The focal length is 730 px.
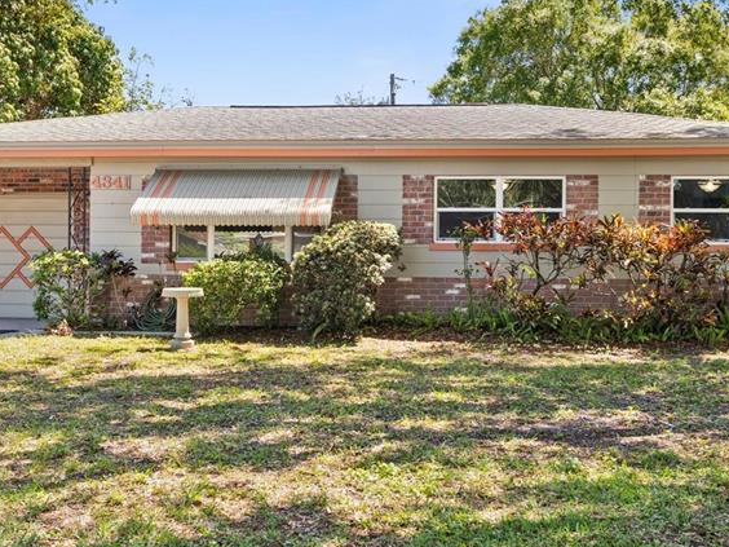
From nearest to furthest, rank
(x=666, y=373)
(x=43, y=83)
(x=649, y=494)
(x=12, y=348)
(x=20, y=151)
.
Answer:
1. (x=649, y=494)
2. (x=666, y=373)
3. (x=12, y=348)
4. (x=20, y=151)
5. (x=43, y=83)

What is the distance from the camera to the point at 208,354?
32.1ft

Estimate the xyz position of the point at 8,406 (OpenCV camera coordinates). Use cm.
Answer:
(-322, 120, 671)

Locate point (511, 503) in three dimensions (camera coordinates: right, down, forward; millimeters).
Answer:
(857, 1336, 4248)

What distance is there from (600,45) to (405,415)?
22.9m

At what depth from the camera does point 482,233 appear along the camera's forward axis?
459 inches

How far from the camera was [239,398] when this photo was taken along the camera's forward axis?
7135mm

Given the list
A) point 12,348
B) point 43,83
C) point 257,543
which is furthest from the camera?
point 43,83

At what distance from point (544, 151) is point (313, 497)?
8.77 metres

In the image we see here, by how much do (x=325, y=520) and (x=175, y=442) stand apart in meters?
1.98

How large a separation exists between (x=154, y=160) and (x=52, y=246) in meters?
3.18

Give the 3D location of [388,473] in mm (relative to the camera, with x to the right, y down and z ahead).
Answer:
(161, 1313, 4813)

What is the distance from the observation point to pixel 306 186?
12.1 meters

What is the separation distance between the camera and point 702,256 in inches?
422

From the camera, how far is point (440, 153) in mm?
12035

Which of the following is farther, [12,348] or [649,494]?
[12,348]

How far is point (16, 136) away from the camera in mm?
12923

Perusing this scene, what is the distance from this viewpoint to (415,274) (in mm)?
12431

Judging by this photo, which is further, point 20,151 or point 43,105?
point 43,105

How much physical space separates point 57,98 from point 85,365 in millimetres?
18705

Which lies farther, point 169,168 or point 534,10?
point 534,10

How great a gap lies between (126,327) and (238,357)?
3767 mm

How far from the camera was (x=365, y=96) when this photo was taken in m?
40.3
